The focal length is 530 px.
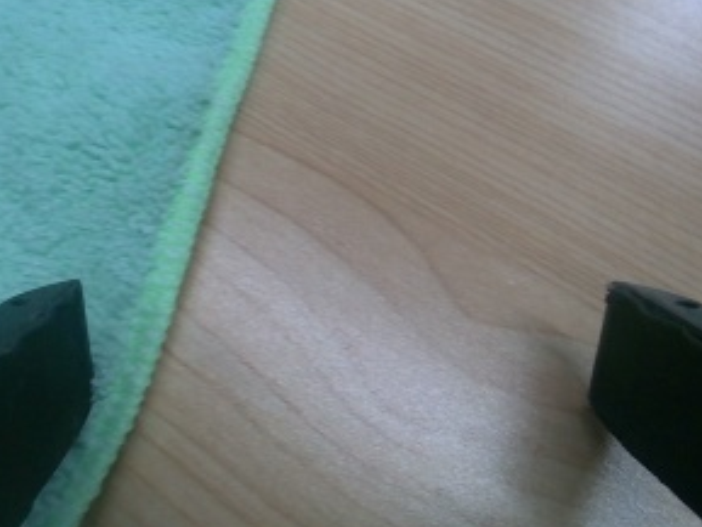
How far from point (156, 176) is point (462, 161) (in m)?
0.069

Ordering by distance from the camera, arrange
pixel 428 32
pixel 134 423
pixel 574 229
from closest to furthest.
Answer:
pixel 134 423
pixel 574 229
pixel 428 32

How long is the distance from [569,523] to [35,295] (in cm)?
9.6

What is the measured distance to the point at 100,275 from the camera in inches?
3.68

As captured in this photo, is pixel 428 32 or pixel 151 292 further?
pixel 428 32

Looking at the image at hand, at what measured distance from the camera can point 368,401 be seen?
0.326 feet

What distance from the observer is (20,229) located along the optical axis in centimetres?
9.1

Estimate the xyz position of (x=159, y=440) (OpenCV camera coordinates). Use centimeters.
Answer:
(-3.5, 3.2, 9.2)

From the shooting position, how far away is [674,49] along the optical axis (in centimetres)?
14.5

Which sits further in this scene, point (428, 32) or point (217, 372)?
point (428, 32)

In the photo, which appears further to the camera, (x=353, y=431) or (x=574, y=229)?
(x=574, y=229)

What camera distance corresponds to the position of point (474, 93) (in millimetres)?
133

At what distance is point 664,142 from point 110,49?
0.134 meters

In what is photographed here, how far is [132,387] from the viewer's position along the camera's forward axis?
0.095 metres

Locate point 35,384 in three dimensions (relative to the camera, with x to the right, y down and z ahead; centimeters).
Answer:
(-4.2, 1.6, 6.5)

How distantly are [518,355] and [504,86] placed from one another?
2.68 inches

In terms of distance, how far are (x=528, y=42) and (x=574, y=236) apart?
56 millimetres

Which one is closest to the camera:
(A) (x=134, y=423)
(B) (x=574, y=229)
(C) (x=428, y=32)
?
(A) (x=134, y=423)

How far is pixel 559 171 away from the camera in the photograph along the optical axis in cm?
12.6

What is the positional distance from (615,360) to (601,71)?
8.7 centimetres

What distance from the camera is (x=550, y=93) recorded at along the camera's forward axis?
135 mm

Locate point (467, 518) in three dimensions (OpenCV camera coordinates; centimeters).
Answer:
(2.0, 4.4, 9.3)

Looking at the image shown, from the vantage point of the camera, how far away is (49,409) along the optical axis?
6.9 cm
